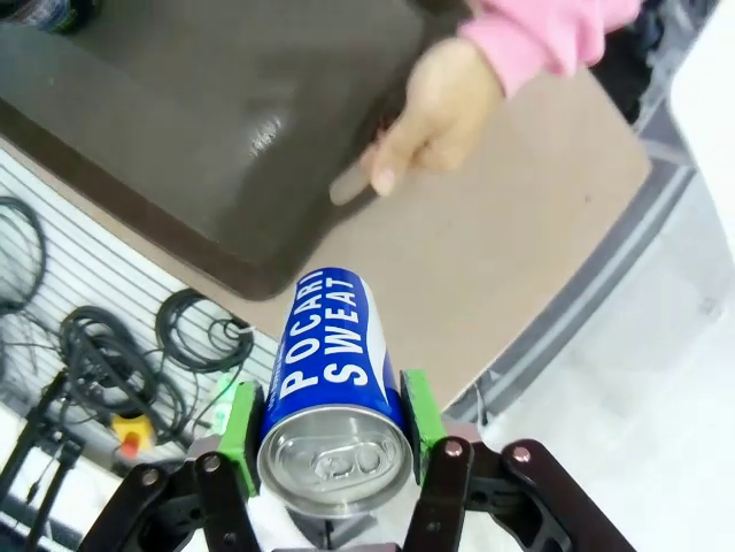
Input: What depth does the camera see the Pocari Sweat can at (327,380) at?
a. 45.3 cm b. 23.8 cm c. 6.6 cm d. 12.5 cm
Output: d.
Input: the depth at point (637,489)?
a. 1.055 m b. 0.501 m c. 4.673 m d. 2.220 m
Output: a.
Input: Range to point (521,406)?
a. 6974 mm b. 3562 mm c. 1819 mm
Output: c.
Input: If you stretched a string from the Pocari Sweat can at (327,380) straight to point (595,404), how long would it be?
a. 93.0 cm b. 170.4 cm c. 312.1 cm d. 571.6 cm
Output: b.
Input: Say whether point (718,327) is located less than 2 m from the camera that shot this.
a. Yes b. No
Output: a.
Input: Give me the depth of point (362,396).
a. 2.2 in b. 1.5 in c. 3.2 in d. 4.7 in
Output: d.
